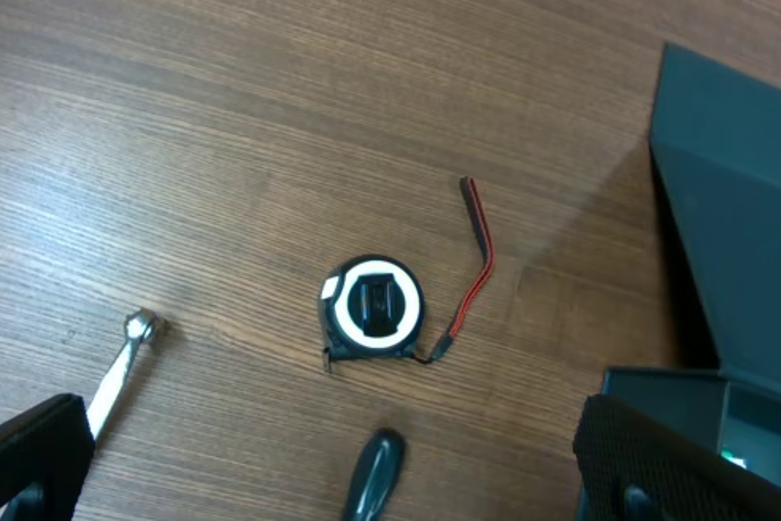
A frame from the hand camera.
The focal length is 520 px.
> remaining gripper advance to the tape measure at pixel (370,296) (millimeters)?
~151 mm
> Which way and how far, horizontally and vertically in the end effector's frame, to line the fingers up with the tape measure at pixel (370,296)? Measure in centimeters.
right: 1.7 cm, then down: 7.0 cm
